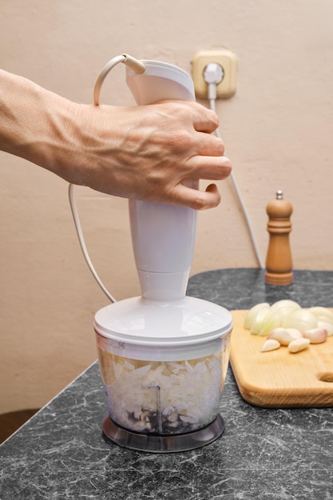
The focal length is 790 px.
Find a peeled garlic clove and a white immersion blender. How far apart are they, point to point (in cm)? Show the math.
Peeled garlic clove: at (284, 335), depth ≈ 87.3 cm
White immersion blender: at (161, 319), depth ≈ 69.9 cm
Gap across the image ≈ 13.8 cm
Depth gap = 87.3 − 69.9 = 17.4 cm
Distance = √(gap across the image² + depth gap²) = √(13.8² + 17.4²) = 22.2 cm
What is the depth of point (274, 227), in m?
1.245
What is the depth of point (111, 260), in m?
1.492
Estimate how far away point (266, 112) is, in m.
1.391
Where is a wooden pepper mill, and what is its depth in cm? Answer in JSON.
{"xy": [279, 242], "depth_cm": 124.3}
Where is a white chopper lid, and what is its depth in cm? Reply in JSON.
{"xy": [163, 322], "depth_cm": 69.5}
